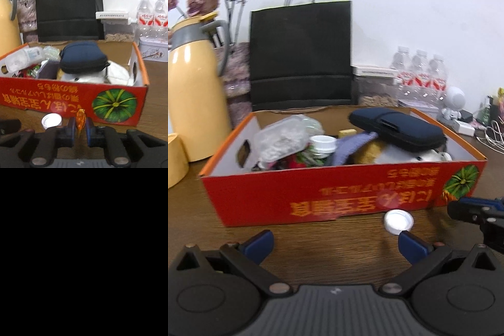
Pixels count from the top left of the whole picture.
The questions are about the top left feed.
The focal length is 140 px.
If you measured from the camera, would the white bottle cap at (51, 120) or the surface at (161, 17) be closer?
The white bottle cap at (51, 120).
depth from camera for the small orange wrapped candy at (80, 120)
Around 0.122 m.
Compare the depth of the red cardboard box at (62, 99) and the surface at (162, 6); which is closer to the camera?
The red cardboard box at (62, 99).
